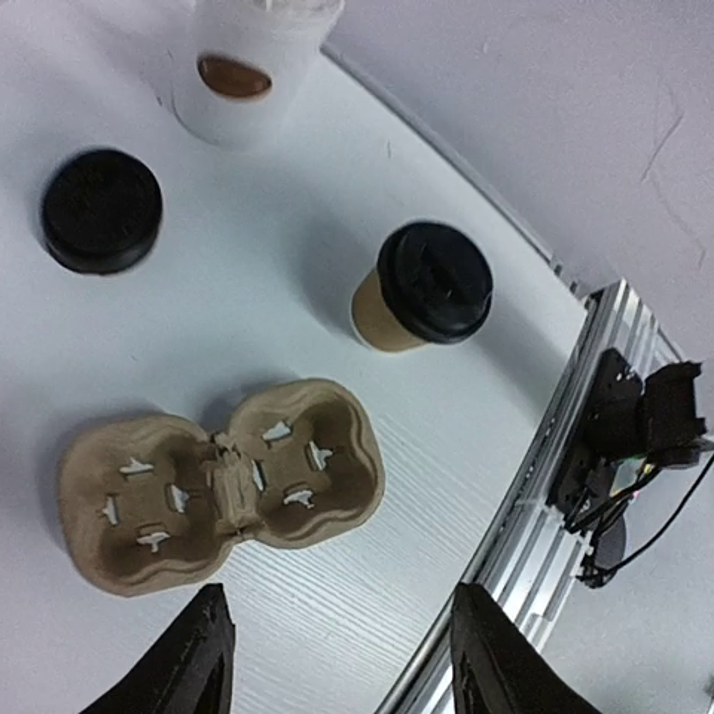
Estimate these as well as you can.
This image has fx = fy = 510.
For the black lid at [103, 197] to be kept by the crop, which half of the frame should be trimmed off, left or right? Right.
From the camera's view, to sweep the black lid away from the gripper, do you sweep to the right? No.
